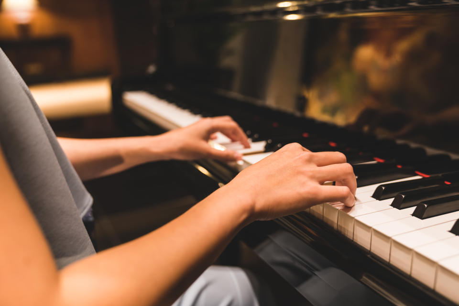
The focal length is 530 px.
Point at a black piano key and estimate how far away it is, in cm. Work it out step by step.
Location: (405, 186)
Opposite edges: (371, 196), (444, 179)
Size in pixels = sqrt((444 - 371)**2 + (196 - 179)**2) = 75 px
True size ~ 7.7 cm
Distance = focal length * true size / size in pixels = 530 * 7.7 / 75 = 54.4 cm
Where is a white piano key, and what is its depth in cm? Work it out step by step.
Location: (416, 241)
Opposite edges: (389, 260), (454, 221)
Size in pixels = sqrt((454 - 389)**2 + (260 - 221)**2) = 76 px
True size ~ 6.6 cm
Distance = focal length * true size / size in pixels = 530 * 6.6 / 76 = 46.0 cm
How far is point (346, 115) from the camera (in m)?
0.749
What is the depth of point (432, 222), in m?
0.487
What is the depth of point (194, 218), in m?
0.453
